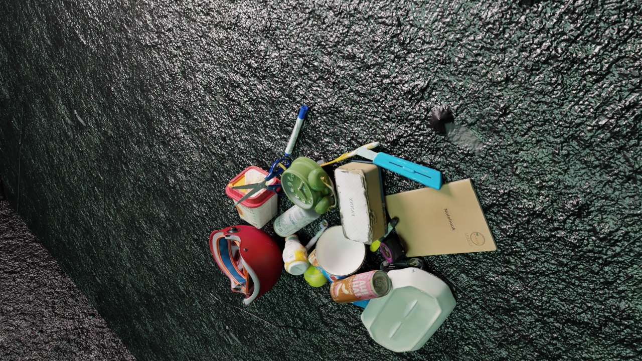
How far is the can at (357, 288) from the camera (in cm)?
101.4
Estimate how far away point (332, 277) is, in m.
1.089
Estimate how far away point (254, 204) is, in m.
1.128
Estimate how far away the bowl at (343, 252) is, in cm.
107.0
